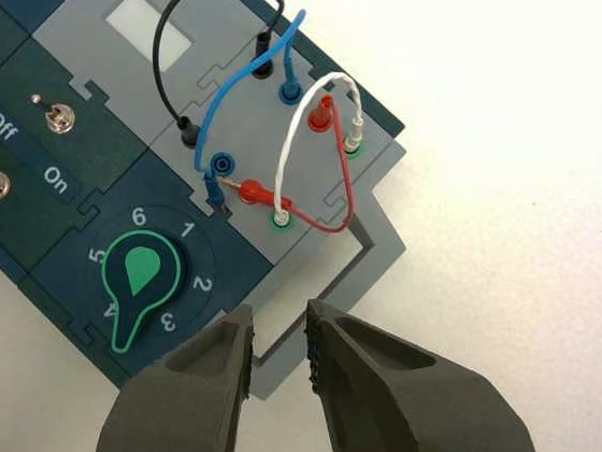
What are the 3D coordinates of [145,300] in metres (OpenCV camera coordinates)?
(-0.080, 0.039, 0.228)

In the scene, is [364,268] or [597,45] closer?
[364,268]

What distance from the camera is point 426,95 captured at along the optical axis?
35.9cm

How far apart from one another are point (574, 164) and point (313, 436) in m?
0.28

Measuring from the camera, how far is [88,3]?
260mm

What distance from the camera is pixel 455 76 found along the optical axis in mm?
362

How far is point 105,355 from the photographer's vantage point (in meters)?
0.24

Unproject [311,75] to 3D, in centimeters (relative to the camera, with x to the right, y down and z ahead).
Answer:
(0.5, -8.6, 26.6)

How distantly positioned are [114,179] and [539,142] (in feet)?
1.00

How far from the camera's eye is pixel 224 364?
0.09 m

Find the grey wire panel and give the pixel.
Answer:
(251, 117)

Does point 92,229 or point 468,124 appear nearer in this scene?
point 92,229

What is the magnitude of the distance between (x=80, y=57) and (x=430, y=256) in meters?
0.27

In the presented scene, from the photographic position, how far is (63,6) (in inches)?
10.20

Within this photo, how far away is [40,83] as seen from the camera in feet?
0.83

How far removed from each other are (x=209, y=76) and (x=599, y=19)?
12.11 inches

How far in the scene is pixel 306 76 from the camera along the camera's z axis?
0.27 m

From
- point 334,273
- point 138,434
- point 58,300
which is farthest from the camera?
point 334,273
